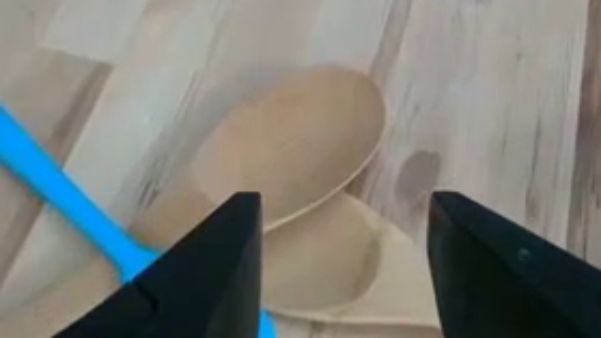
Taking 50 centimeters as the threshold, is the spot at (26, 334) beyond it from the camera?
No
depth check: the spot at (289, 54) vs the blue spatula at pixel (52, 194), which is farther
The spot at (289, 54)
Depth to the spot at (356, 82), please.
31.5 centimeters
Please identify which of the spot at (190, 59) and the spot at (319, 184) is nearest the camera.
The spot at (319, 184)
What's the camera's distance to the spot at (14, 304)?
29.0 centimeters
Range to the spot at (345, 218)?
29.6 centimeters
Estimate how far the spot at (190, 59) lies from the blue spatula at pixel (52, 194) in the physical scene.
9.4 centimeters
